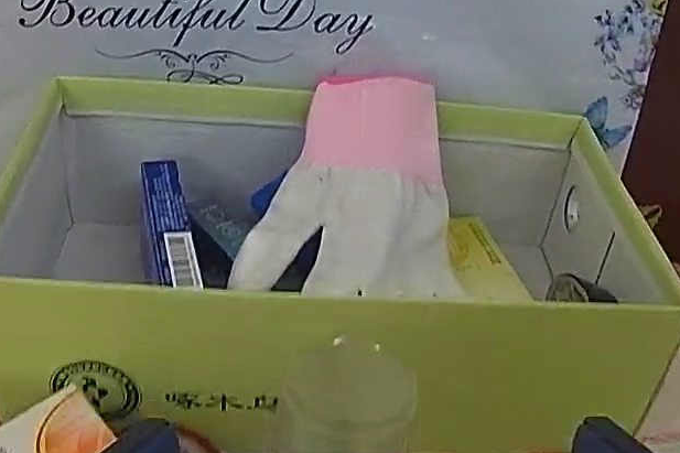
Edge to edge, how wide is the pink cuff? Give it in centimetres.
6.4
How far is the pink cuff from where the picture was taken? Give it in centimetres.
38.3
